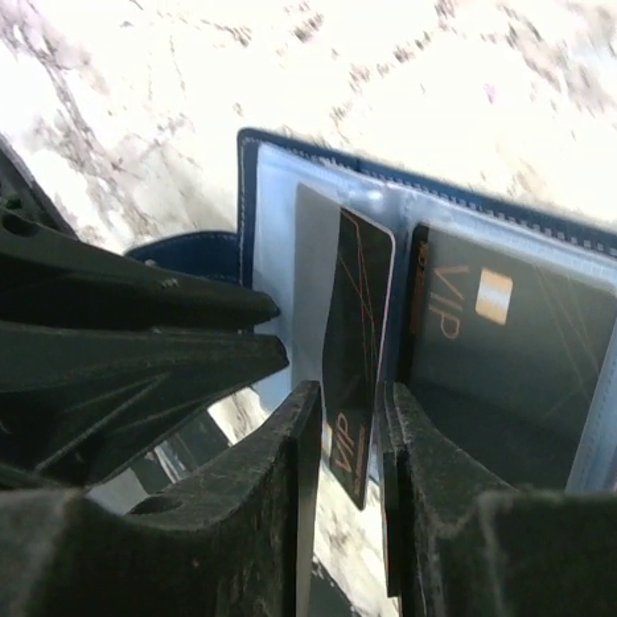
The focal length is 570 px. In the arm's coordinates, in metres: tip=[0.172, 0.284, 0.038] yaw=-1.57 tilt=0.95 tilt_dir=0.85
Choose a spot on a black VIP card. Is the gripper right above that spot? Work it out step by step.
Black VIP card: pixel (506, 337)
Spot straight below the gripper: (419, 364)
Gap right in the image: about 0.036 m
Gap up in the image: about 0.019 m
Image right, in the arm's axes = (cos(yaw), sin(yaw)) = (cos(-1.57), sin(-1.57)) = (0.001, -1.000)
Image up, in the arm's axes = (-sin(yaw), cos(yaw)) = (1.000, 0.001)
Move = gap right * image right + gap up * image up = 0.036 * (0.001, -1.000) + 0.019 * (1.000, 0.001) = (0.019, -0.036) m
New position = tip + move = (0.172, 0.284) + (0.019, -0.036) = (0.191, 0.248) m
Length of the move = sqrt(0.019^2 + (-0.036)^2) = 0.041 m
Lined up (within 0.02 m)? 0.041 >= 0.02, so no
